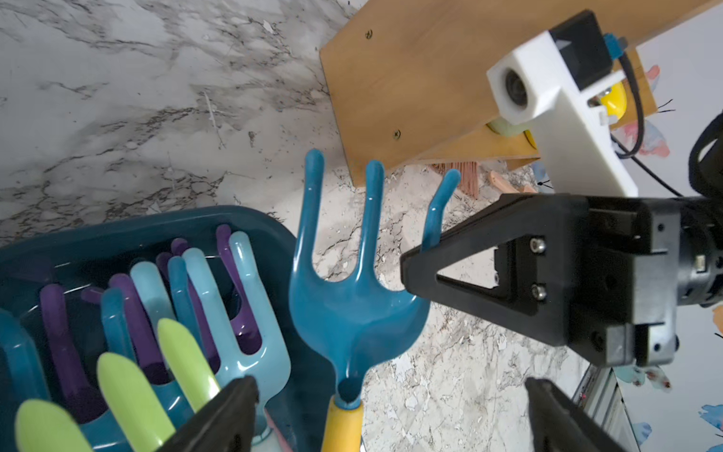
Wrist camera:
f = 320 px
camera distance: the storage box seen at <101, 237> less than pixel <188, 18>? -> Yes.
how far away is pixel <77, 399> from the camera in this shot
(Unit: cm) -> About 17.9 cm.
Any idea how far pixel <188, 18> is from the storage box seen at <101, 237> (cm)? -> About 20.3 cm, straight-line.
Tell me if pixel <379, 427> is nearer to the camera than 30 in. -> Yes.
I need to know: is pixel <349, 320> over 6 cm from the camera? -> Yes.
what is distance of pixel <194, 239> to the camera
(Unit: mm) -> Pixel <194, 239> sits about 211 mm away.
